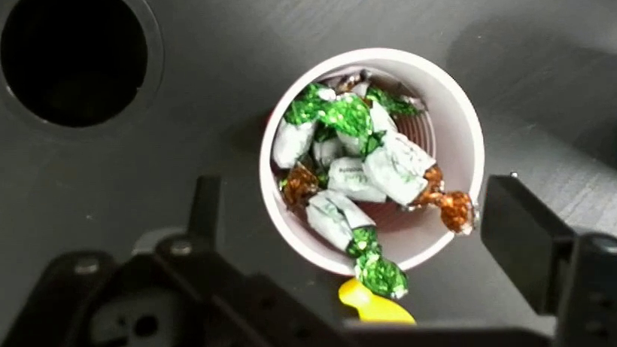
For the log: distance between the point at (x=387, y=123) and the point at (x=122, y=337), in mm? I'd say 125 millimetres.
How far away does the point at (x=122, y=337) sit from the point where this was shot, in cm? I'd estimate 11 centimetres.
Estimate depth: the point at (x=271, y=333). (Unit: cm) 9 centimetres, roughly.
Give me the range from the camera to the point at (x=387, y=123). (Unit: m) I'd say 0.20 metres.
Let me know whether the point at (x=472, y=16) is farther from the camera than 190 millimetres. Yes.
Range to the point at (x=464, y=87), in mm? It's roughly 289 millimetres from the lens.
